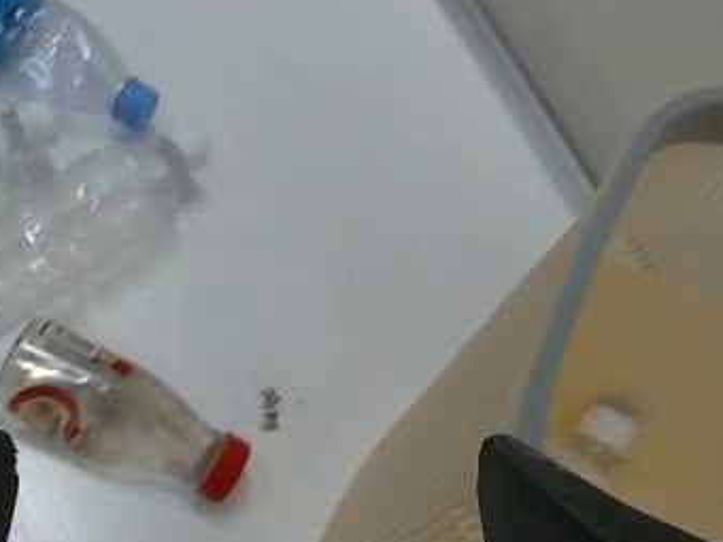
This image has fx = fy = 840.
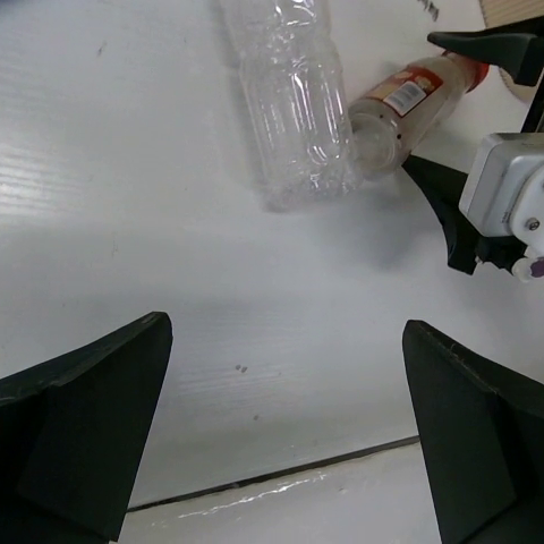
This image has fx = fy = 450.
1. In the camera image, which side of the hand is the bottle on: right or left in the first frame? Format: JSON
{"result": "left"}
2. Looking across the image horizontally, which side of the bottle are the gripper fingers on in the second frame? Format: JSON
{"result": "left"}
